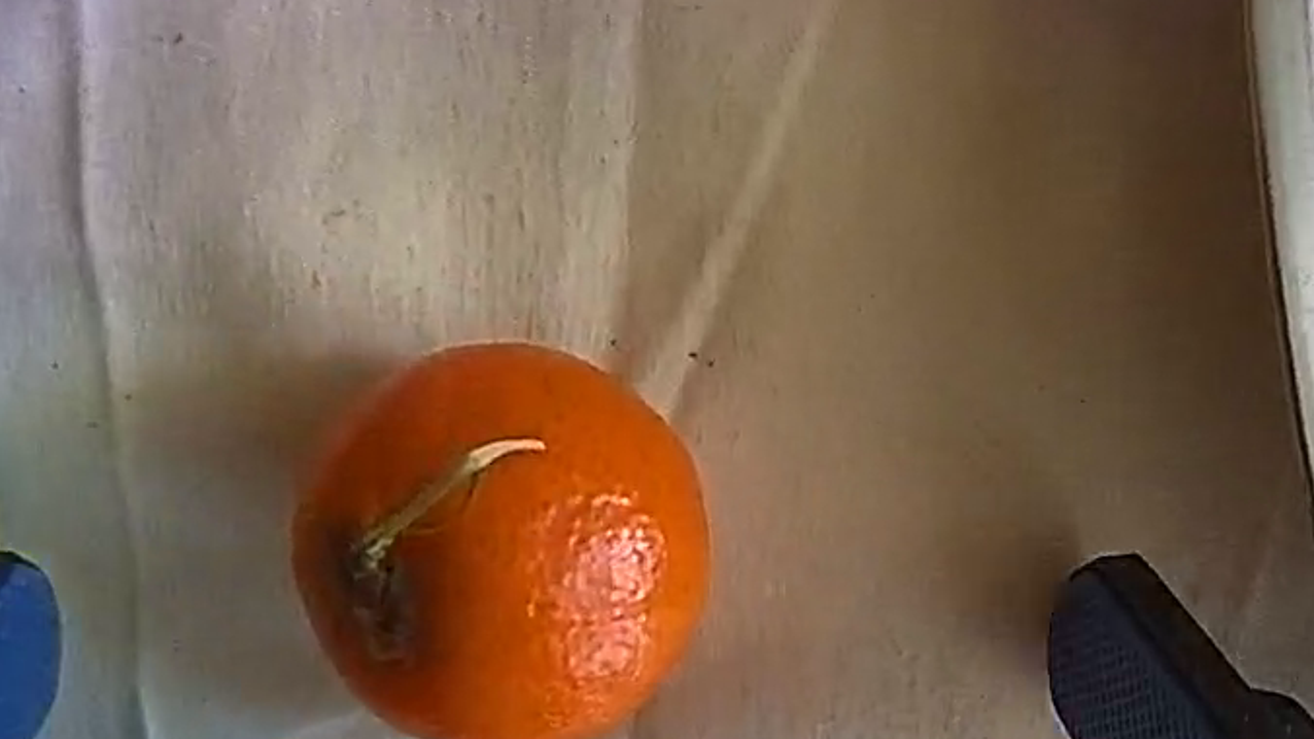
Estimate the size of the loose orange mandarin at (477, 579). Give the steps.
True size ≈ 3.6 cm
Opposite edges: (358, 699), (650, 407)
Apparent size = √((650 − 358)² + (699 − 407)²) = 413 px
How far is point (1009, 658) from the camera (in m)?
0.11
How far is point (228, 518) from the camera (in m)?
0.12
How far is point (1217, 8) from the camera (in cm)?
11.5
